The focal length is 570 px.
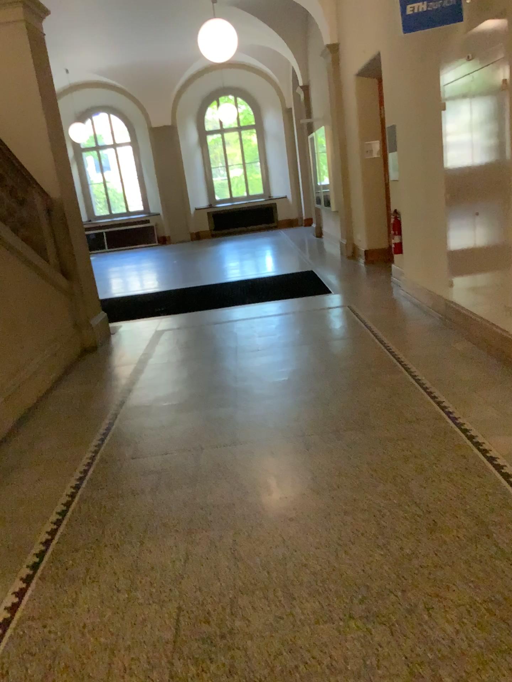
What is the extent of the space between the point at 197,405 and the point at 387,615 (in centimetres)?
223

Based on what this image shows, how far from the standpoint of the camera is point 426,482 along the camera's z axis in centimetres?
261

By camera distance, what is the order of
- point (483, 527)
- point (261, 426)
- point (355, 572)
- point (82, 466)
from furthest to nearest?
point (261, 426) → point (82, 466) → point (483, 527) → point (355, 572)

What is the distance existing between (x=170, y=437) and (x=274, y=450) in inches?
27.7

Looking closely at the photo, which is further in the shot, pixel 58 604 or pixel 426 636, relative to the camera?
pixel 58 604

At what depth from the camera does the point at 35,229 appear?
4.82 metres

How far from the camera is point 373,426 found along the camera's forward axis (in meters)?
3.24

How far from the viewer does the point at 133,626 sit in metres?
1.98

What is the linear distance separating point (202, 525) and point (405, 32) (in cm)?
347

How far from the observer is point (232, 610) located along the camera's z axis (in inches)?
78.3

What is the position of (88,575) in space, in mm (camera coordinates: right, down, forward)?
(-668, 970, 2277)

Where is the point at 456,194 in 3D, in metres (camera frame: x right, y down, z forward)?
(1.49, -1.03, 4.22)

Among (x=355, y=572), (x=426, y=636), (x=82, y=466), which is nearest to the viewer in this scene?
(x=426, y=636)

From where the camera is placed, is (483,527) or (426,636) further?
(483,527)

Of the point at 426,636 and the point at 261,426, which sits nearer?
the point at 426,636

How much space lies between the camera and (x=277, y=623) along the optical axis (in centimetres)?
190

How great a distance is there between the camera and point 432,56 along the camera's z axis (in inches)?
165

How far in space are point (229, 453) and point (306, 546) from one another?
958mm

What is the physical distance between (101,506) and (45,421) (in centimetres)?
140

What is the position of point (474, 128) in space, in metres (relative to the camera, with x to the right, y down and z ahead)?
(1.49, -1.39, 3.84)

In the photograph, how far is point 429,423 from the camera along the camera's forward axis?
3174mm

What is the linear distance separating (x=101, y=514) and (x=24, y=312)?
88.3 inches

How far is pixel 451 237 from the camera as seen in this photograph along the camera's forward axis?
4445 mm
